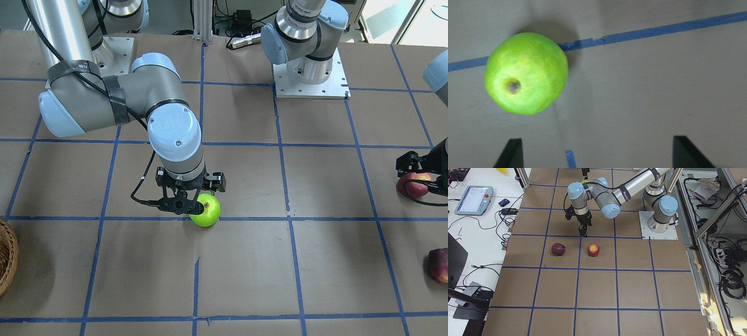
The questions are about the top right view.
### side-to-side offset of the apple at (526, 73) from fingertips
54 mm to the left

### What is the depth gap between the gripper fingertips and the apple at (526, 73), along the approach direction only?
42 mm

